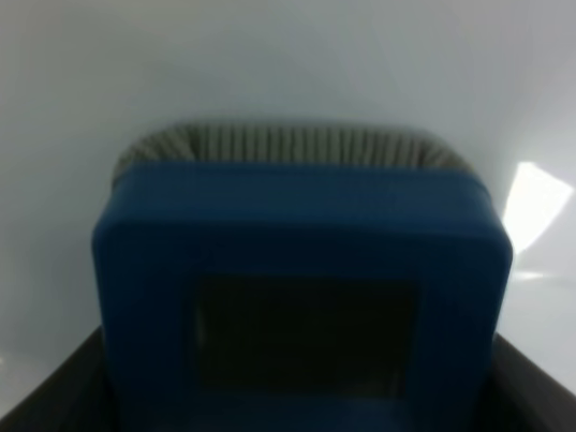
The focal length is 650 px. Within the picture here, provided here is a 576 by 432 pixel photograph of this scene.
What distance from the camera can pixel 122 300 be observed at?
9.2cm

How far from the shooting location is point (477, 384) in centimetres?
10.0

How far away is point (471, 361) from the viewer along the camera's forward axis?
0.098 meters

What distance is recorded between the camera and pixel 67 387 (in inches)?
3.62

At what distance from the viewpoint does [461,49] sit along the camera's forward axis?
0.098 m

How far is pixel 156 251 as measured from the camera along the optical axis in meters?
0.089
